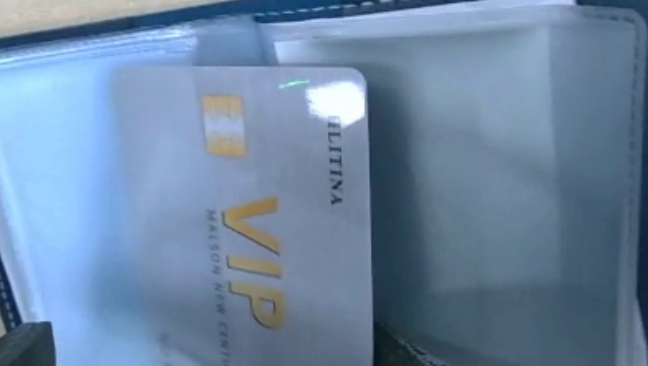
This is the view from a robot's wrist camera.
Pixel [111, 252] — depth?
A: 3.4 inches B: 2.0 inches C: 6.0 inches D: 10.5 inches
C

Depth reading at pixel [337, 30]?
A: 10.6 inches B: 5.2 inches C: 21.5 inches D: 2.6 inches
B

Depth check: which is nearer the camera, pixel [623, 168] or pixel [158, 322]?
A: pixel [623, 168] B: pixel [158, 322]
A

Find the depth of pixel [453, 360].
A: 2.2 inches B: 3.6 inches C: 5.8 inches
C

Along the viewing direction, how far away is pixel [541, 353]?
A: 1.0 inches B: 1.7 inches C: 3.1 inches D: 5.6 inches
D

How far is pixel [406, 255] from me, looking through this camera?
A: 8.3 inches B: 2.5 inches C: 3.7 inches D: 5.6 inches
D

